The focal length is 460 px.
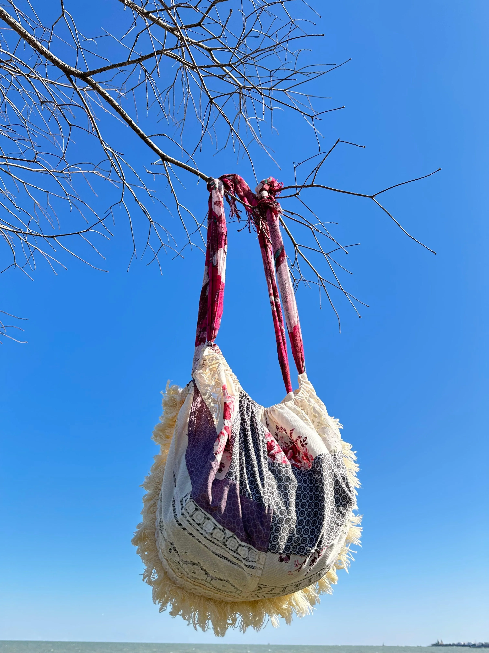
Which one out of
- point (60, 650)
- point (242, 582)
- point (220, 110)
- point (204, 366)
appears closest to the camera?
point (242, 582)

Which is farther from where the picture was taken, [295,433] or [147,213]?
[147,213]

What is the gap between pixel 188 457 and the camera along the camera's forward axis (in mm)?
1129

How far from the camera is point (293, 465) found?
1210 millimetres

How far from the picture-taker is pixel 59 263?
5.44ft

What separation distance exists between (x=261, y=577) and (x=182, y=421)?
410mm

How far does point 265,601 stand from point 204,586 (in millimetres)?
198

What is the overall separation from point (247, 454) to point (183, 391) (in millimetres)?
262

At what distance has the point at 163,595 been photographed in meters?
1.11

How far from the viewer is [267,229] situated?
1592 mm

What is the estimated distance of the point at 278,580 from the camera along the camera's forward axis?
3.47 ft

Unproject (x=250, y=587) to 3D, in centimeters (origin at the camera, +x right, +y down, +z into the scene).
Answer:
(1, 59, 106)

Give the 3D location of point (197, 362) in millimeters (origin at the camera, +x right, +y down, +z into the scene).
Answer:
(-129, 97, 1266)

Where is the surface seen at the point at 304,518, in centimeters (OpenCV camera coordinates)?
(14, 45, 110)

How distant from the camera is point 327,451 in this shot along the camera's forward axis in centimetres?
123

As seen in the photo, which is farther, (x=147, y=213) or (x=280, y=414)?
(x=147, y=213)

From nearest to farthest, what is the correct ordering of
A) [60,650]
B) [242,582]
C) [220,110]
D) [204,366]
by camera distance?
1. [242,582]
2. [204,366]
3. [220,110]
4. [60,650]

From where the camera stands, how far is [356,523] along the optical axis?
127 centimetres

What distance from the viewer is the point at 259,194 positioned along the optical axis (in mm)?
1627

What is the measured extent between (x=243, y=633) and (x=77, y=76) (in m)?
1.47

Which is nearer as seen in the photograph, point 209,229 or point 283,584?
point 283,584

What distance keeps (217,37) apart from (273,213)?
1.79 feet

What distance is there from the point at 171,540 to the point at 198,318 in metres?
0.58
